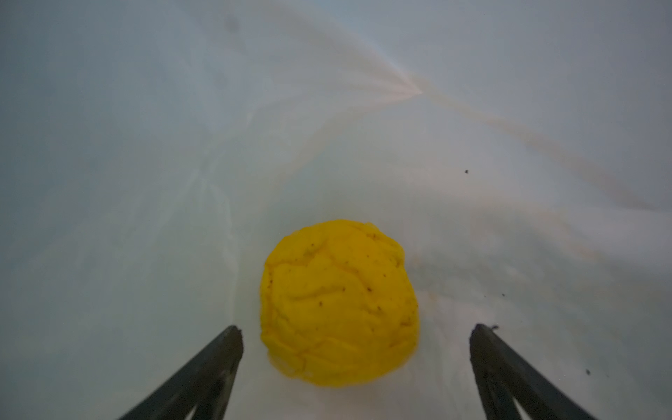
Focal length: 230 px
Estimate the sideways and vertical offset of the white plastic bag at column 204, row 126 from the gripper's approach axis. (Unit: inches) 4.9 in to the left; 2.1 in up
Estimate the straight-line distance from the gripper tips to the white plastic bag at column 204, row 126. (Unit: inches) Approx. 7.9 in
